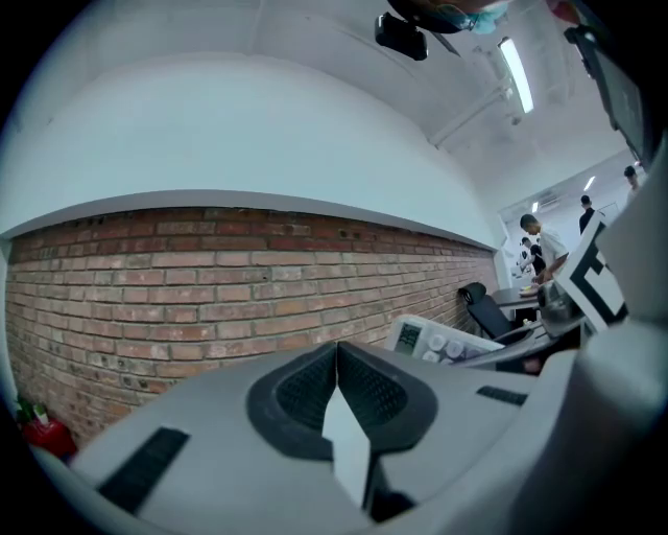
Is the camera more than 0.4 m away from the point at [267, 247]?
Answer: Yes.
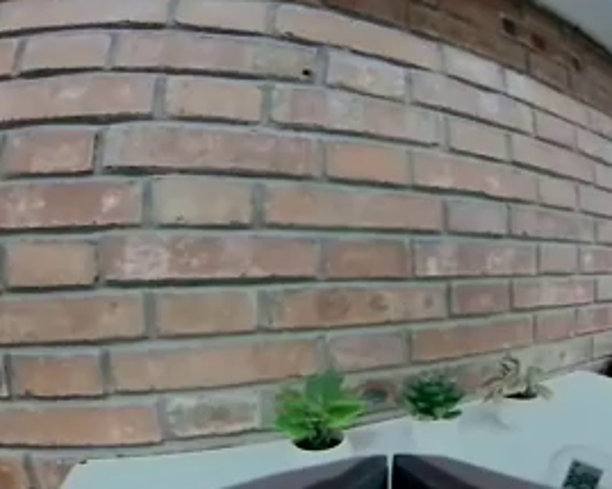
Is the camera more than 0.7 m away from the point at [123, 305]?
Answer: No.
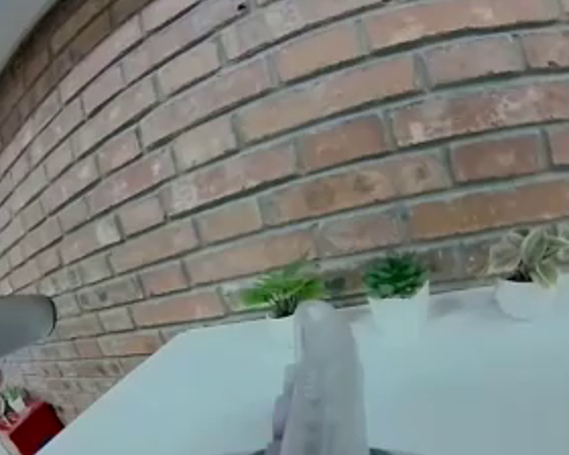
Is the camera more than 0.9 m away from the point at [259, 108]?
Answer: No.
